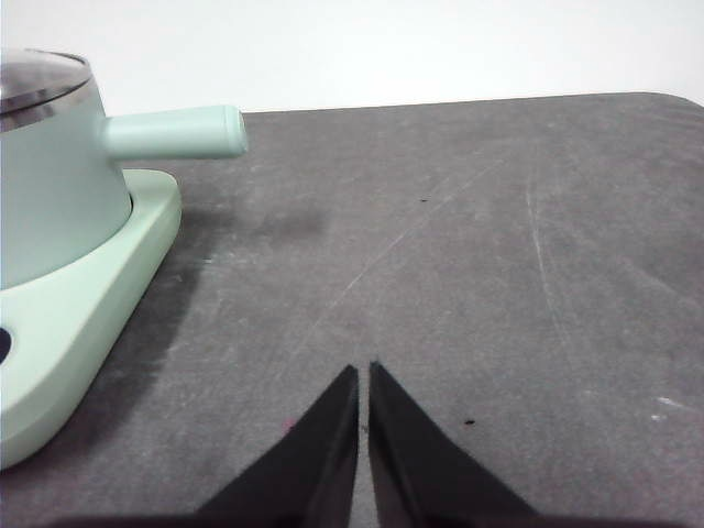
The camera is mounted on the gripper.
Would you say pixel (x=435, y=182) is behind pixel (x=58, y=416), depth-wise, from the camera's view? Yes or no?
Yes.
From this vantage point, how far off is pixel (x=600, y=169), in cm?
Approximately 48.7 cm.
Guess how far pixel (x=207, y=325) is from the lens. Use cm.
Approximately 31.9 cm.
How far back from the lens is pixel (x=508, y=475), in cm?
Approximately 22.5 cm.
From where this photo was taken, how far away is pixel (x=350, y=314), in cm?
Approximately 32.2 cm.
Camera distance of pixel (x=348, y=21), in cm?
Approximately 63.7 cm.
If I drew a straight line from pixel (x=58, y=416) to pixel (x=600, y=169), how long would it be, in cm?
Approximately 48.1 cm.
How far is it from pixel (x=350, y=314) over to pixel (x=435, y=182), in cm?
Approximately 21.0 cm.
